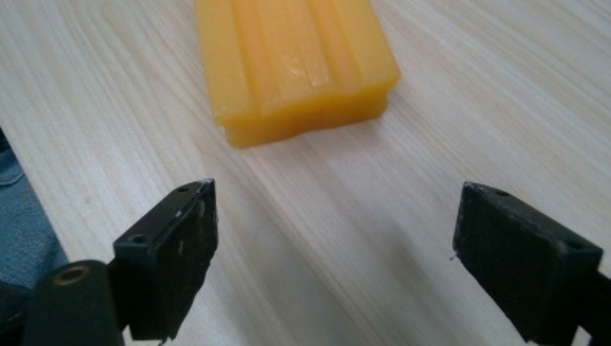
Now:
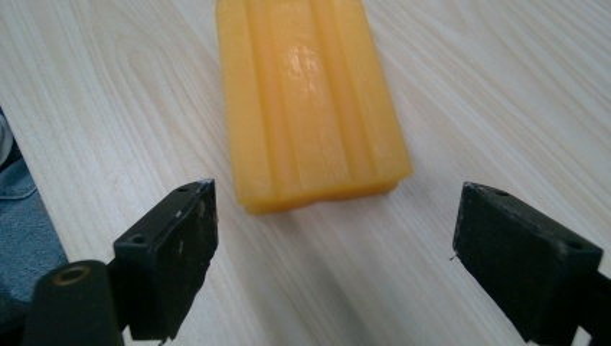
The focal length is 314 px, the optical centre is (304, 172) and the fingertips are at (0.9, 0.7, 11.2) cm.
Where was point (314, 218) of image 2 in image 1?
[303, 148]
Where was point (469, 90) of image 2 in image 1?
[456, 12]
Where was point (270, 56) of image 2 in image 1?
out of view
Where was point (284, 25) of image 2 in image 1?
out of view
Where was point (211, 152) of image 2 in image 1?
[190, 93]
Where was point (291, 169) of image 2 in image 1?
[270, 82]
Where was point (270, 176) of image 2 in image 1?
[248, 91]
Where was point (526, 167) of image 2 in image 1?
[523, 82]
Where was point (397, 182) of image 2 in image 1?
[386, 95]
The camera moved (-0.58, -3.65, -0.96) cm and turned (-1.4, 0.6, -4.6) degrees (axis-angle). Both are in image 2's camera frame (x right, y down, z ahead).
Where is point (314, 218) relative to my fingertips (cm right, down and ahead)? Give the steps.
Same point in image 1: (303, 148)
Lens distortion: small
Corrected for the turn = (303, 148) rotated by (1.4, -0.6, 4.6) degrees = (302, 140)
Shift in y = 140 - 218 = -78 px
Pixels from centre = 140 - 172 = -32 px
Depth = (focal length * move down - pixels from centre * move ahead) / shift = (314 * (-3.65) - (-32) * (-0.96)) / (-78) = (-1146.1 - 30.72) / (-78) = -1176.82 / (-78) = 15.1 cm
Right of the camera = (x - centre x) * depth / focal length = (314 - 304) * 15.1 / 314 = 0.5 cm
Down from the camera = (y - centre y) * depth / focal length = (218 - 172) * 15.1 / 314 = 2.2 cm
Offset = (right, down, depth) - fingertips = (0.5, 2.2, 15.1) - (0.9, 0.7, 11.2) = (-0.4, 1.5, 3.9) cm
Would the fingertips close on that exact spot? no
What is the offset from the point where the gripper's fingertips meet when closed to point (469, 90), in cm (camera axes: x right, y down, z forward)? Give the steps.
Same point in image 1: (456, 12)
Lens distortion: small
Corrected for the turn = (456, 12) rotated by (1.4, -0.6, 4.6) degrees = (467, 16)
Shift in y = 16 - 90 = -74 px
Pixels from centre = 16 - 172 = -156 px
Depth = (focal length * move down - pixels from centre * move ahead) / shift = (314 * (-3.65) - (-156) * (-0.96)) / (-74) = (-1146.1 - 149.76) / (-74) = -1295.86 / (-74) = 17.5 cm
Right of the camera = (x - centre x) * depth / focal length = (469 - 304) * 17.5 / 314 = 9.2 cm
Down from the camera = (y - centre y) * depth / focal length = (90 - 172) * 17.5 / 314 = -4.6 cm
Offset = (right, down, depth) - fingertips = (9.2, -4.6, 17.5) - (0.9, 0.7, 11.2) = (8.3, -5.3, 6.3) cm
Would the fingertips close on that exact spot? no
